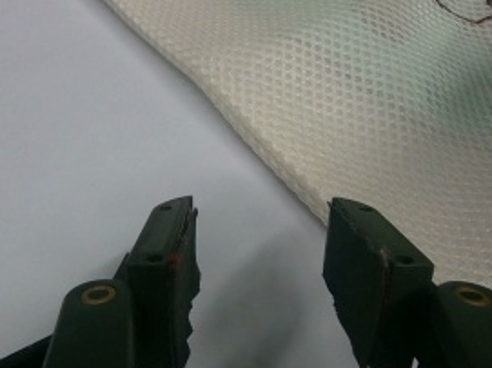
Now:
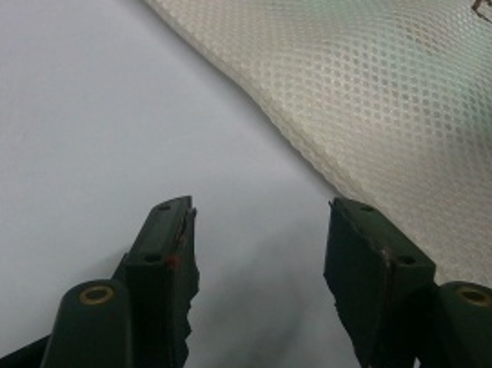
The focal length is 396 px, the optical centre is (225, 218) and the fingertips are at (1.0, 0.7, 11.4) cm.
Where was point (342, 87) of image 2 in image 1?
[293, 80]
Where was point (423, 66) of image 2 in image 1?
[378, 57]
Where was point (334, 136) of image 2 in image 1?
[283, 130]
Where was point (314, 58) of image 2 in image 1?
[265, 52]
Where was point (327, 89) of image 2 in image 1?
[278, 82]
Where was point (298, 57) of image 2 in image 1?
[249, 50]
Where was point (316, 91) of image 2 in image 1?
[267, 84]
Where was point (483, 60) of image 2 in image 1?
[443, 51]
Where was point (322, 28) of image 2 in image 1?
[275, 20]
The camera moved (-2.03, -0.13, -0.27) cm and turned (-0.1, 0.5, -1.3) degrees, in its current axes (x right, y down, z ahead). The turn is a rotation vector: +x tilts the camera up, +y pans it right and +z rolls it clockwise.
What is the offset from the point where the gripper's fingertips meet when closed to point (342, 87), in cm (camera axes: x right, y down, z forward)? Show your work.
Match in image 1: (293, 80)
Lens distortion: small
Corrected for the turn = (293, 80) rotated by (0.1, -0.5, 1.3) degrees = (293, 81)
Disparity in x = 293 - 342 = -49 px
Pixels from centre = 293 - 225 = 68 px
Depth = (focal length · move right - pixels from centre · move ahead) / disparity = (396 · (-2.03) - 68 · (-0.27)) / (-49) = (-803.88 - (-18.36)) / (-49) = -785.52 / (-49) = 16.0 cm
Right of the camera = (x - centre x) · depth / focal length = (342 - 225) · 16.0 / 396 = 4.7 cm
Down from the camera = (y - centre y) · depth / focal length = (87 - 218) · 16.0 / 396 = -5.3 cm
From the fingertips = (right, down, depth) - fingertips = (4.7, -5.3, 16.0) - (1.0, 0.7, 11.4) = (3.7, -6.0, 4.6) cm
Between the fingers? no
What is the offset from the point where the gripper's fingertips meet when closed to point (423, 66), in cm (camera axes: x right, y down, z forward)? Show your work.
Match in image 1: (378, 57)
Lens distortion: small
Corrected for the turn = (378, 57) rotated by (0.1, -0.5, 1.3) degrees = (378, 60)
Disparity in x = 378 - 423 = -45 px
Pixels from centre = 378 - 225 = 153 px
Depth = (focal length · move right - pixels from centre · move ahead) / disparity = (396 · (-2.03) - 153 · (-0.27)) / (-45) = (-803.88 - (-41.31)) / (-45) = -762.57 / (-45) = 16.9 cm
Right of the camera = (x - centre x) · depth / focal length = (423 - 225) · 16.9 / 396 = 8.4 cm
Down from the camera = (y - centre y) · depth / focal length = (66 - 218) · 16.9 / 396 = -6.5 cm
From the fingertips = (right, down, depth) - fingertips = (8.4, -6.5, 16.9) - (1.0, 0.7, 11.4) = (7.4, -7.2, 5.5) cm
Between the fingers? no
